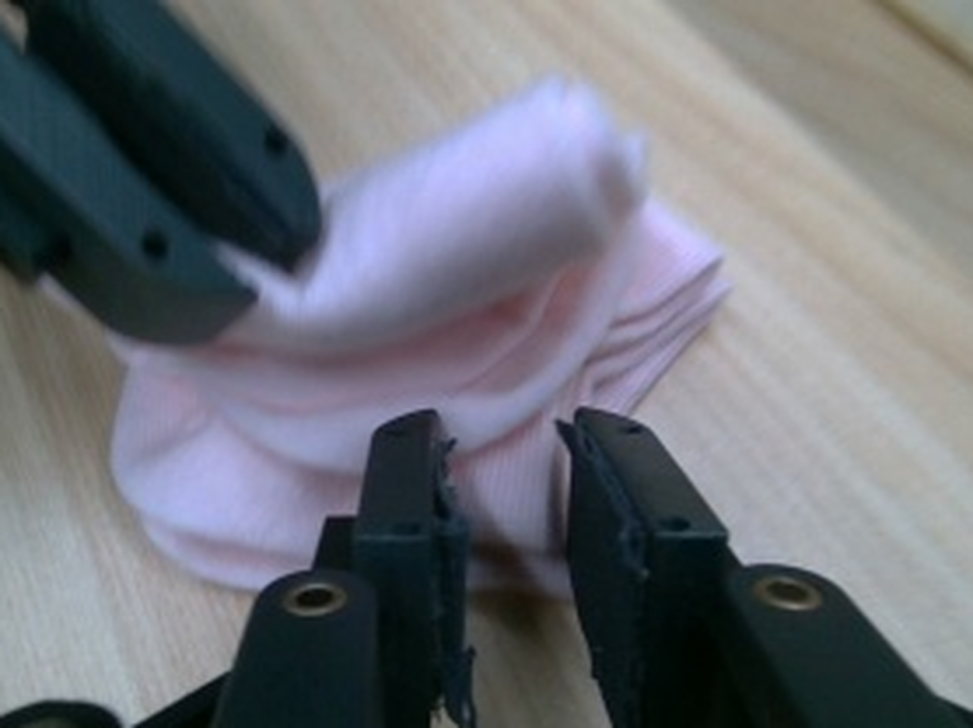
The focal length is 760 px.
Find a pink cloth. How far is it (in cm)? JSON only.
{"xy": [421, 292], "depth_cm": 9.0}
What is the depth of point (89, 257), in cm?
7.9
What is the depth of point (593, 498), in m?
0.082
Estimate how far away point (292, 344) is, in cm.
9.4
